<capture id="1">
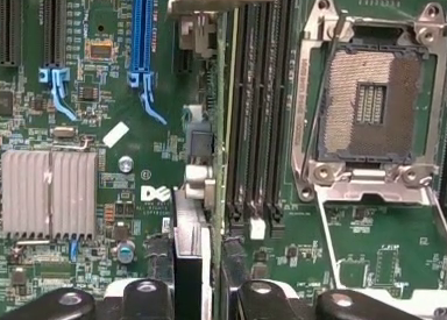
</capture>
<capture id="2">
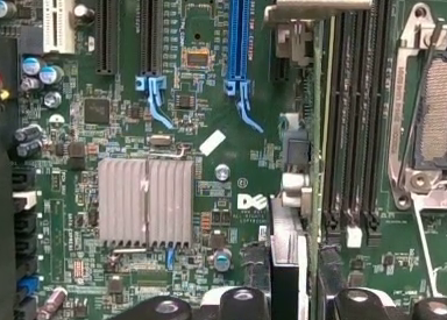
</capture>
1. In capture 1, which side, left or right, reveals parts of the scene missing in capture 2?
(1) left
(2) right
(2) right
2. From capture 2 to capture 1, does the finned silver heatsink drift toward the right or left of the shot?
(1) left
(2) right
(1) left
